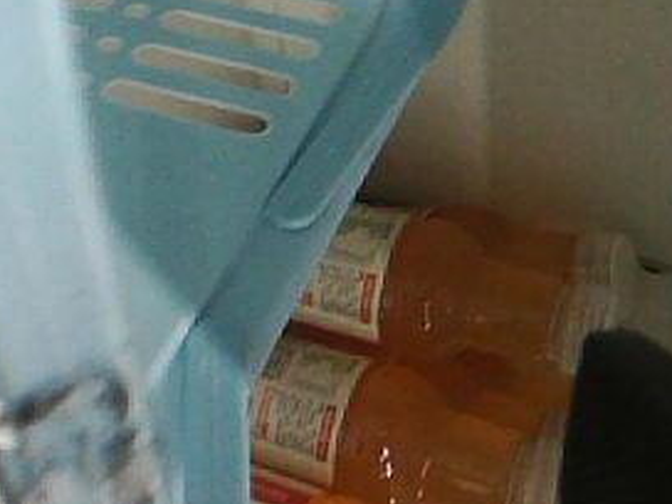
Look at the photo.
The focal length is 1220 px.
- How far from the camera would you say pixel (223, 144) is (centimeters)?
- 30.0 centimeters.
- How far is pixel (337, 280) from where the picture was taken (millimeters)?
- 543 millimeters.
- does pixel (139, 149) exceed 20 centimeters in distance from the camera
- Yep.
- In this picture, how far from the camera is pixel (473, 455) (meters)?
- 0.522 meters.
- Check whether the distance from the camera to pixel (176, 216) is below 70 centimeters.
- Yep.
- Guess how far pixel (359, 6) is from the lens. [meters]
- 0.346 meters.
